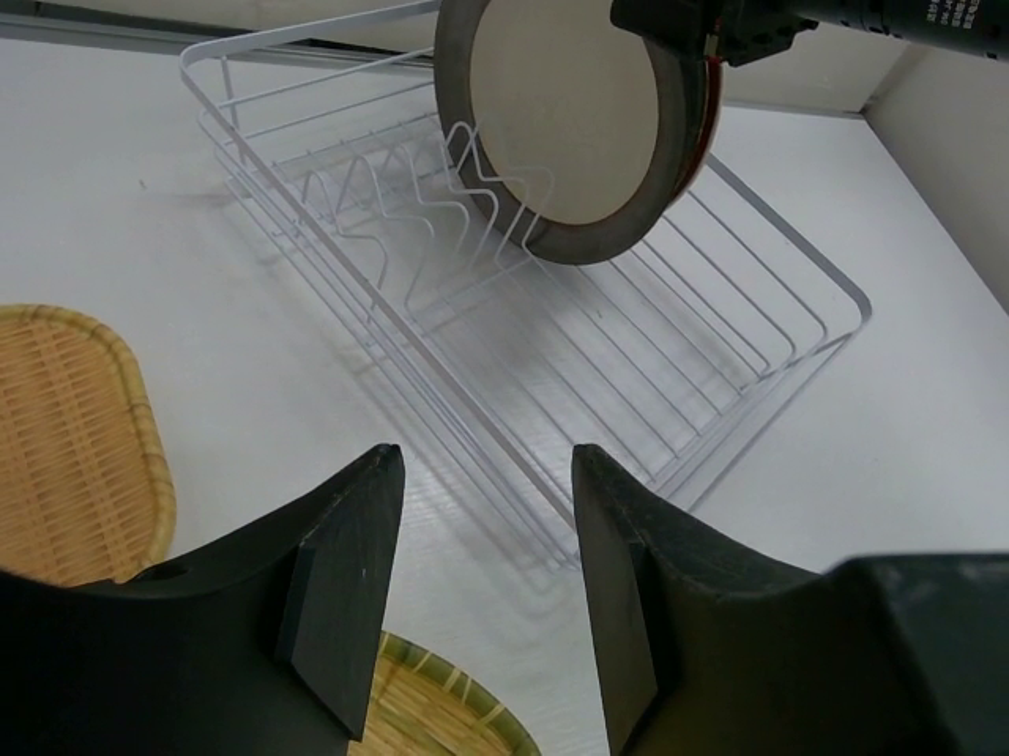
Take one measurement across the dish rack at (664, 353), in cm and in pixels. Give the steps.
Real size ≈ 47.8 cm
Opposite edges: (279, 30), (739, 457)
Size in the image = √((739 − 279)² + (457 − 30)²) = 628 px
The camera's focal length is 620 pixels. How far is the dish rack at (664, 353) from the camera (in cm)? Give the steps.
Depth = focal length × real size ÷ size in the image = 620 × 47.8 ÷ 628 = 47.2 cm
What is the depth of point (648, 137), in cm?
39.0
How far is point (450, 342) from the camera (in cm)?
46.2
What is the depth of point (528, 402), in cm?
45.6
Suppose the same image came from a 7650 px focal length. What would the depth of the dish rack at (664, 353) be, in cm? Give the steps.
Depth = focal length × real size ÷ size in the image = 7650 × 47.8 ÷ 628 = 582.3 cm
